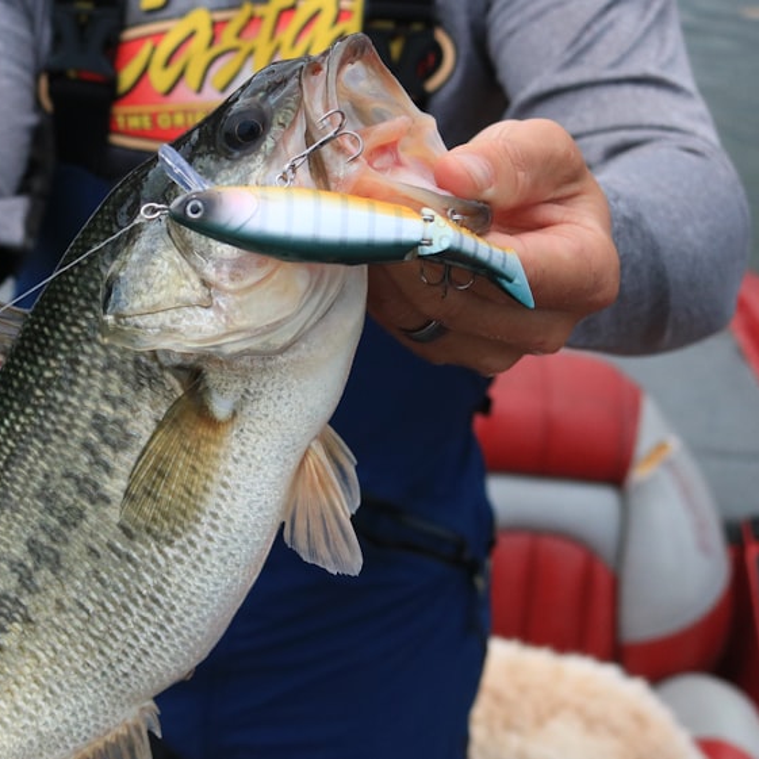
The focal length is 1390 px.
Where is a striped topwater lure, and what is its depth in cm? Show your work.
Location: (341, 232)
Edge pixels: (173, 202), (522, 267)
Apparent size = sqrt((522 - 173)**2 + (267 - 202)**2) = 355 px
Actual size ~ 12.5 cm
Depth = focal length * actual size / apparent size = 1390 * 12.5 / 355 = 48.9 cm
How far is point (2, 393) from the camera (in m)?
0.564
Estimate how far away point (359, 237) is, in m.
0.486
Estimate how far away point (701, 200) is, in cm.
64.0
